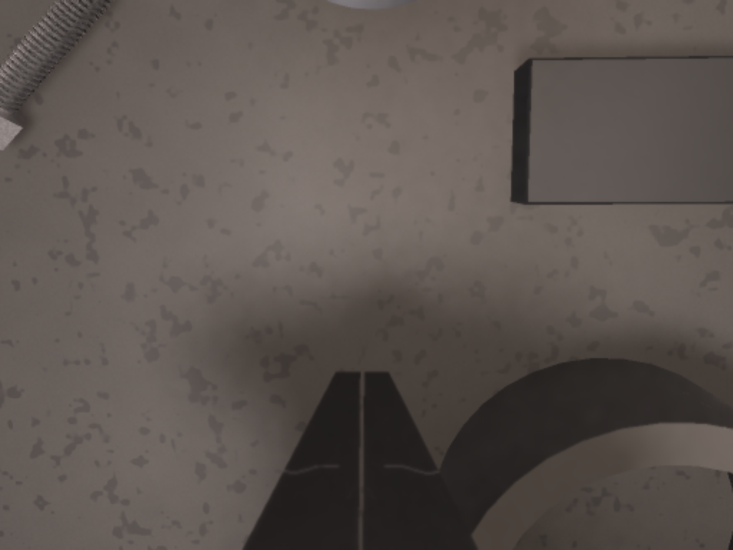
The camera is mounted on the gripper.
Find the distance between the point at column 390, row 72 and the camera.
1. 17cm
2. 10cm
1
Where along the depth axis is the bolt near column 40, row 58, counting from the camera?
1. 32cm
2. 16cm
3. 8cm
2
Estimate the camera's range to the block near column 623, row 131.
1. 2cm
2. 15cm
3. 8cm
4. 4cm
2
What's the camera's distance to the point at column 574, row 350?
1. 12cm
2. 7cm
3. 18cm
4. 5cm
3
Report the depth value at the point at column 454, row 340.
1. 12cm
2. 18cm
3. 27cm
2
